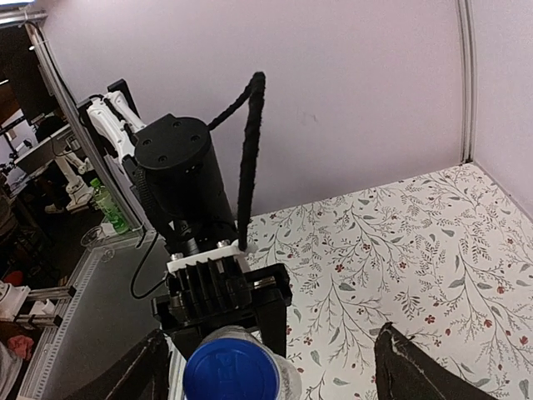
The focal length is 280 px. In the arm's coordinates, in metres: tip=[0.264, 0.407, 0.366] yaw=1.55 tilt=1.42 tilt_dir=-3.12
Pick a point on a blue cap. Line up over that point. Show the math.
Blue cap: pixel (231, 368)
Where the gripper would land: below the image
Offset right in the image: about -0.010 m
Offset up in the image: about -0.013 m, ignoring height (the point only appears above the landing spot because of the viewpoint)
Image right, in the arm's axes = (cos(yaw), sin(yaw)) = (cos(1.55), sin(1.55)) = (0.021, 1.000)
Image up, in the arm's axes = (-sin(yaw), cos(yaw)) = (-1.000, 0.021)
Move = offset right * image right + offset up * image up = -0.010 * (0.021, 1.000) + (-0.013) * (-1.000, 0.021) = (0.013, -0.010) m
New position = tip + move = (0.264, 0.407) + (0.013, -0.010) = (0.277, 0.397) m
Distance to move = sqrt(0.013^2 + (-0.010)^2) = 0.016 m
Already lined up (within 0.02 m)? 0.016 < 0.02, so yes
